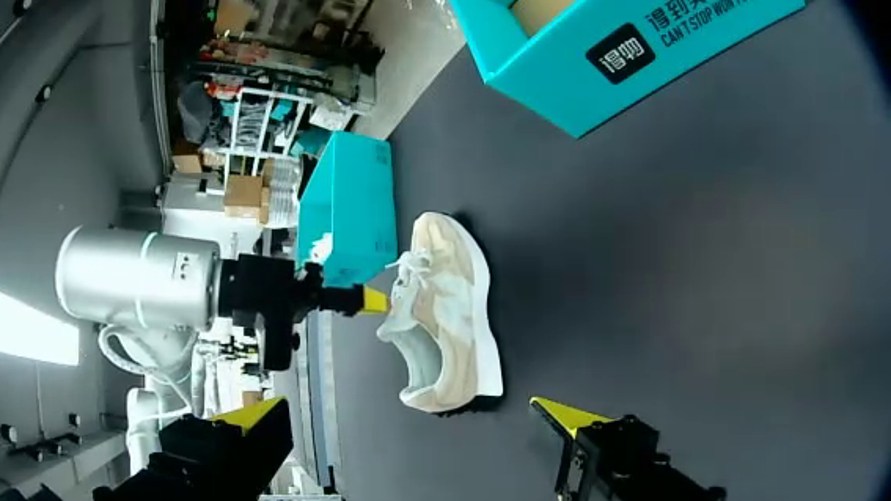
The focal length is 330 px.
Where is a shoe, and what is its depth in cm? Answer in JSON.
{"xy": [436, 324], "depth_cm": 38.3}
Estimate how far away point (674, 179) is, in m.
0.214
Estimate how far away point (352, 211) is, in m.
0.637
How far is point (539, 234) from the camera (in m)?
0.359
